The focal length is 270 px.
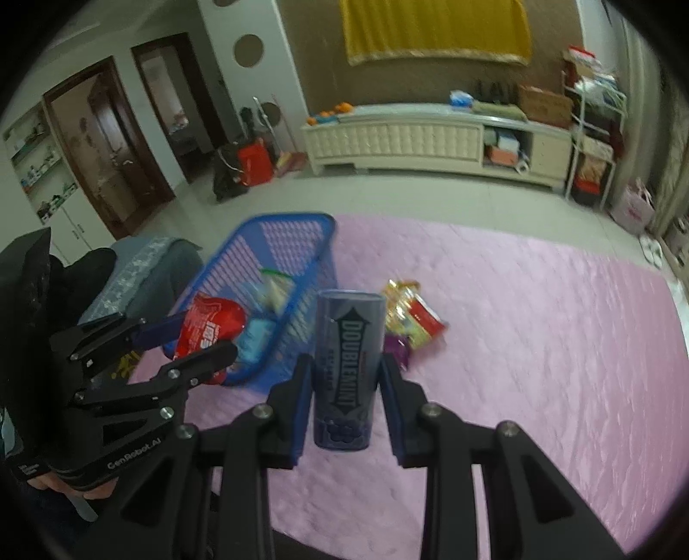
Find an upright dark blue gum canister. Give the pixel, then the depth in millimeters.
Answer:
[347, 366], 106 millimeters

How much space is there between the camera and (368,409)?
109mm

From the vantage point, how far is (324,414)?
108 mm

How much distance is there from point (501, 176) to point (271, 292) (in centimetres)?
150.6

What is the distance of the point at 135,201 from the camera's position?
7.617 ft

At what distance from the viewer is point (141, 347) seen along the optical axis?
0.485 feet

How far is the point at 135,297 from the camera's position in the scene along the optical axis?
57.8 centimetres

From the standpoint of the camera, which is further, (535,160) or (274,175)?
(274,175)

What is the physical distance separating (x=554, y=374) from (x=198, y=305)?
40.4cm

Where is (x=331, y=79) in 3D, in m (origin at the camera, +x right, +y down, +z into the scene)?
(-0.099, -1.468, 1.380)

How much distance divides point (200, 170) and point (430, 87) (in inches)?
107.26

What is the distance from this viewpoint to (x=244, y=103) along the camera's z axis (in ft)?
5.266

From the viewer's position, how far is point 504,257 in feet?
1.307

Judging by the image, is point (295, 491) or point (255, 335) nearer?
point (295, 491)

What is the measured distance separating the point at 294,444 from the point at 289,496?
0.822 feet

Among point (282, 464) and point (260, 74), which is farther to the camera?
point (260, 74)

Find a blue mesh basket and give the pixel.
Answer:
(276, 241)

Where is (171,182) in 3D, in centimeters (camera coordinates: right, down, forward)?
(-184.1, -115.1, 216.0)

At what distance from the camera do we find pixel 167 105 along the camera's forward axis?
8.631 ft
